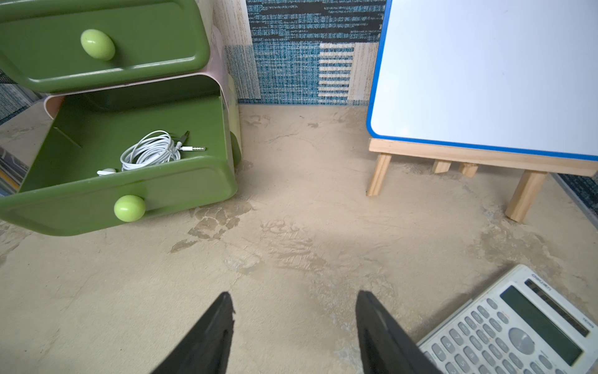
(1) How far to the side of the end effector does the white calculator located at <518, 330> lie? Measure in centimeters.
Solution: 21 centimeters to the right
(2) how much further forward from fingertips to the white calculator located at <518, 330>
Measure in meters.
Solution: 0.06 meters
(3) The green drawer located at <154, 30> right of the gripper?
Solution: no
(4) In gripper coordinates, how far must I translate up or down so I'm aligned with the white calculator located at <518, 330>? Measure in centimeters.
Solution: 11 centimeters down
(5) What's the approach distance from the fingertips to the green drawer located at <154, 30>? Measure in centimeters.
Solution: 19 centimeters
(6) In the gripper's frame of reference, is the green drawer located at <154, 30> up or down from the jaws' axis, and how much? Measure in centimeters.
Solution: 12 centimeters up
